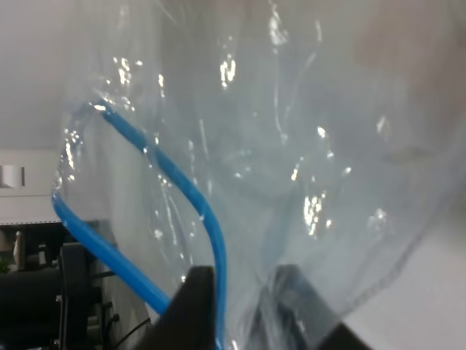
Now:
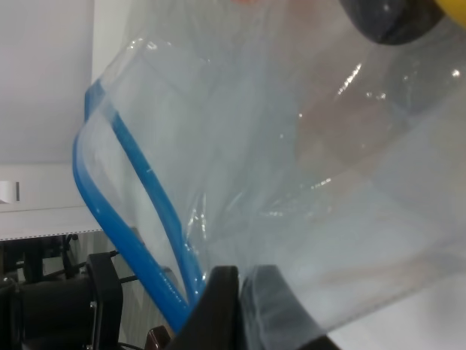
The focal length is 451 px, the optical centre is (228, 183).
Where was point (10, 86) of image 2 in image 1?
out of view
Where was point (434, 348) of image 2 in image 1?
on the gripper
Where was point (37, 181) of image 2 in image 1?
[41, 166]
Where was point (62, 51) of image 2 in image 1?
[52, 34]
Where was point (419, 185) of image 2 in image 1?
[348, 190]
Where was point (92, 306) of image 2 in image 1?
[57, 300]
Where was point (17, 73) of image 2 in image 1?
[6, 56]
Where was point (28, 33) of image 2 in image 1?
[16, 15]
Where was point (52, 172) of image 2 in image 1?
[57, 159]
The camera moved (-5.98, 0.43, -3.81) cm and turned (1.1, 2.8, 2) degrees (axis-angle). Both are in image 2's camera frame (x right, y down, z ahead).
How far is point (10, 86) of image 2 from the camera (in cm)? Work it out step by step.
In image 1: out of view, so can't triangulate
Depth ~ 87.4 cm
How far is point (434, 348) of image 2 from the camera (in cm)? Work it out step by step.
In image 1: it moves with the camera, so can't triangulate
Depth ~ 10.2 cm
